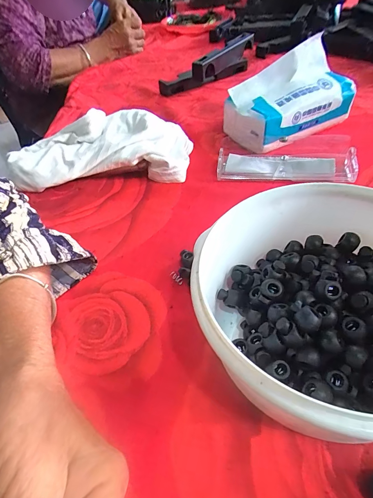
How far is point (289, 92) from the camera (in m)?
0.360
